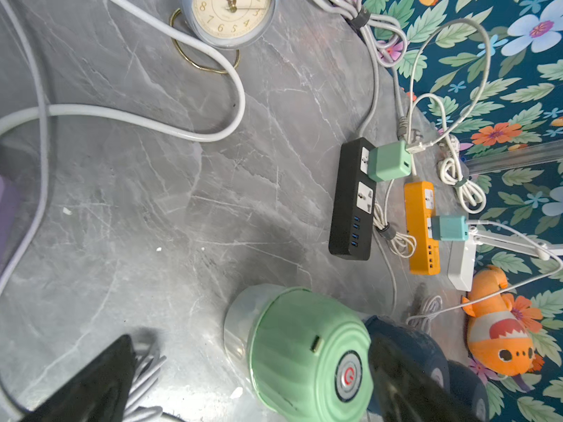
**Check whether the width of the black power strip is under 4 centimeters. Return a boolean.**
false

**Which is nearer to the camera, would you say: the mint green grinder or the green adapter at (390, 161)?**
the mint green grinder

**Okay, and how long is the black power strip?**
15.9 centimeters

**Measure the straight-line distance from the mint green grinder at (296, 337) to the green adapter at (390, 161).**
25.4 centimeters

